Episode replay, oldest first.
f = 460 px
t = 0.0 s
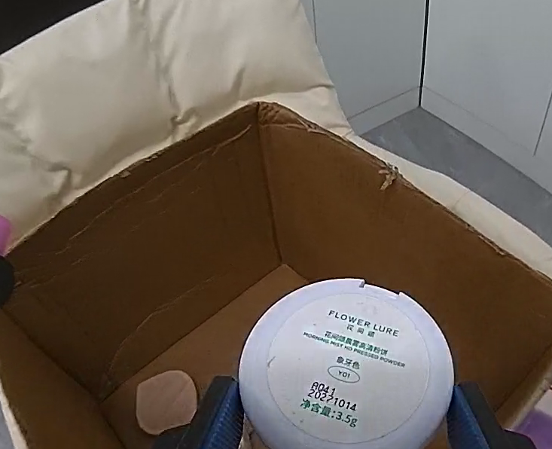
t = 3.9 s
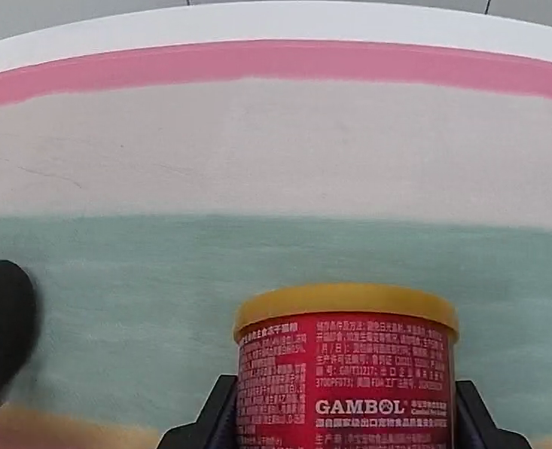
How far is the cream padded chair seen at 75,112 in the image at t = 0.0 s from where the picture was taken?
~43.6 cm.

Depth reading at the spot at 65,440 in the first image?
~25.3 cm.

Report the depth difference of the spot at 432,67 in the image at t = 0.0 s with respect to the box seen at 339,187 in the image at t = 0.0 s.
~90.9 cm.

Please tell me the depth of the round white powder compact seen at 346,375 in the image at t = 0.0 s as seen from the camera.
~10.8 cm.

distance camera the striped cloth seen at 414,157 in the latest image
~19.5 cm.

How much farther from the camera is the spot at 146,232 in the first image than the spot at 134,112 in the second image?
15.8 cm.

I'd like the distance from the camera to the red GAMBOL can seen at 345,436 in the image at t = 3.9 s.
~8.3 cm.

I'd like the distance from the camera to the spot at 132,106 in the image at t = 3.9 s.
~22.9 cm.

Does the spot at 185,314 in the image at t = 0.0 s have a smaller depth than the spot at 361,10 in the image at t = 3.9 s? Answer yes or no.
No.

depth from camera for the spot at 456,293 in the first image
~30.3 cm.

